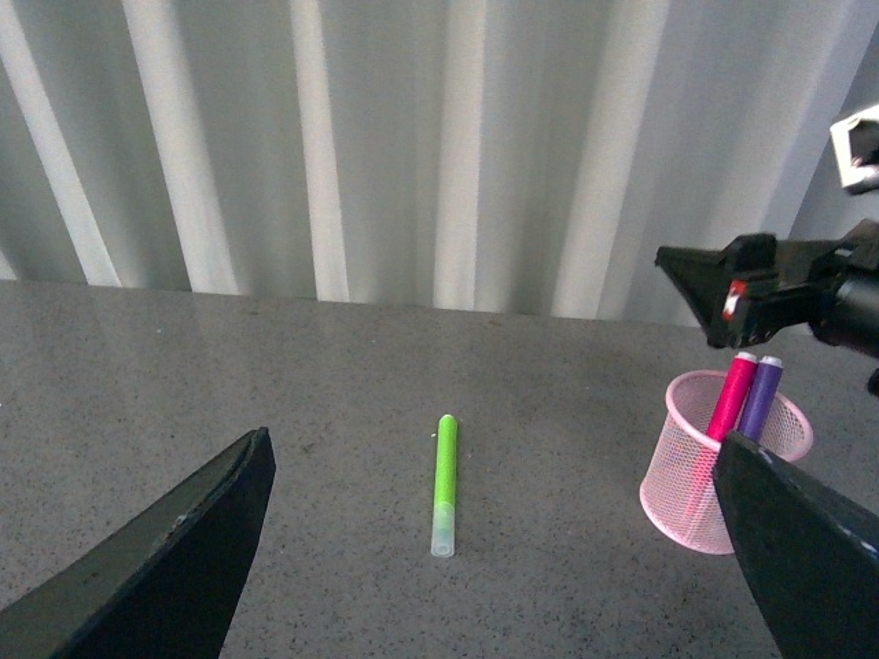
Question: Estimate the distance between the fingertips and the cup.
Answer: 312mm.

Question: How far should I advance the hand so its fingertips are level with the green marker?
Answer: 230mm.

Question: what correction lines the end effector up with the green marker? horizontal and vertical
Answer: Left: 3mm, then down: 236mm.

